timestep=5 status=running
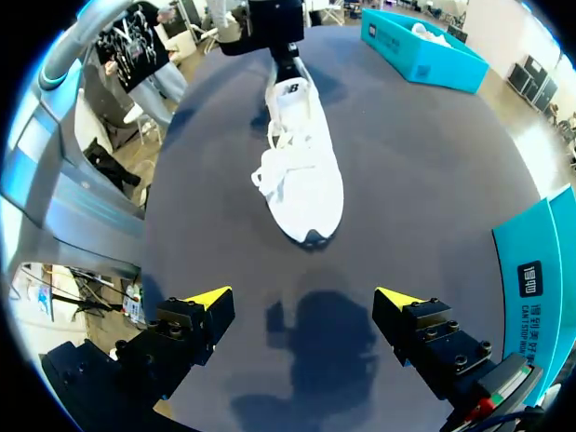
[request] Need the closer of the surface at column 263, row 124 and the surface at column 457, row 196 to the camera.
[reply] the surface at column 457, row 196
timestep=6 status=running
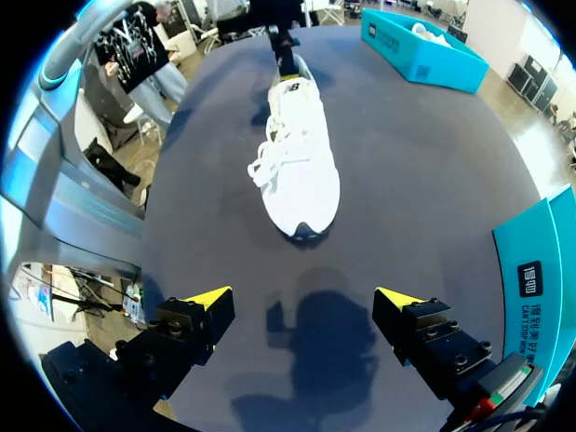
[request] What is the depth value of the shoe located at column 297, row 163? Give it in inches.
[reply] 8.3 in
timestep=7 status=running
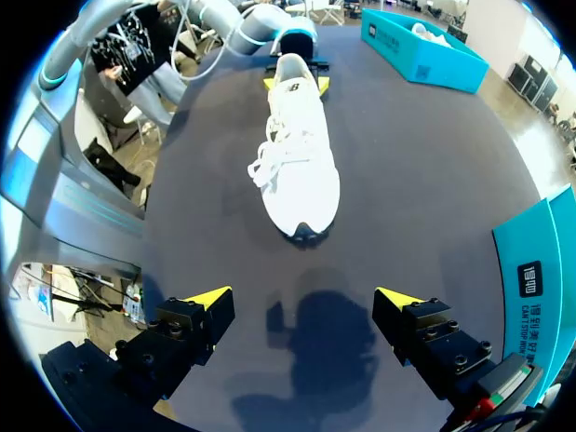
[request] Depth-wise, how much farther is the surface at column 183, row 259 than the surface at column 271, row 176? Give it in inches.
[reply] 2.5 in
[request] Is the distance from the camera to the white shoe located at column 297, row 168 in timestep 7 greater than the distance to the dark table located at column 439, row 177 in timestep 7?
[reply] no
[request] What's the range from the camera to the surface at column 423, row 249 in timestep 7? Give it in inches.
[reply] 8.7 in
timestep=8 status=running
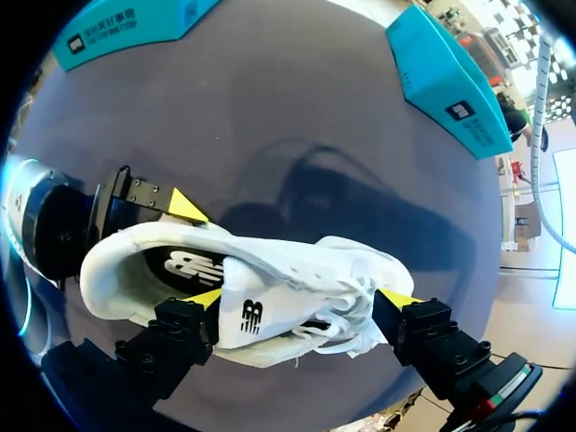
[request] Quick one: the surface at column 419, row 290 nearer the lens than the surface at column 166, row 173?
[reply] no
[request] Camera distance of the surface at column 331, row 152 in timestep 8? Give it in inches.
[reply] 8.7 in
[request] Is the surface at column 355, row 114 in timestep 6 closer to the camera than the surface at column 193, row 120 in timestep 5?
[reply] yes
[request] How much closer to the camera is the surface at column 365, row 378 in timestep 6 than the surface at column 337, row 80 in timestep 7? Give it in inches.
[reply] 7.7 in
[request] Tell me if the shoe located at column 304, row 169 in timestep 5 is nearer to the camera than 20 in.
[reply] yes
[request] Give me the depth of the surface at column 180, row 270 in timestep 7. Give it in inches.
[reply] 10.8 in
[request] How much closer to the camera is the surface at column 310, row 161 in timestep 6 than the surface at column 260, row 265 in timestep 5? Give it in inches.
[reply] 1.8 in
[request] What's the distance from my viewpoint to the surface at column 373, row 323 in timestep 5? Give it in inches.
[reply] 8.0 in
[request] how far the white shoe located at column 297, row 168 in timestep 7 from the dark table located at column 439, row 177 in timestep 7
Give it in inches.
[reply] 9.7 in
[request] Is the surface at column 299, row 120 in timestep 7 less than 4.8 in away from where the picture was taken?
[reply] no
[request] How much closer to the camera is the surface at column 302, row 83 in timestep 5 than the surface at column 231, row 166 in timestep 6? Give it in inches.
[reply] 4.1 in
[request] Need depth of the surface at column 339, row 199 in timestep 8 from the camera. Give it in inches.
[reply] 8.6 in
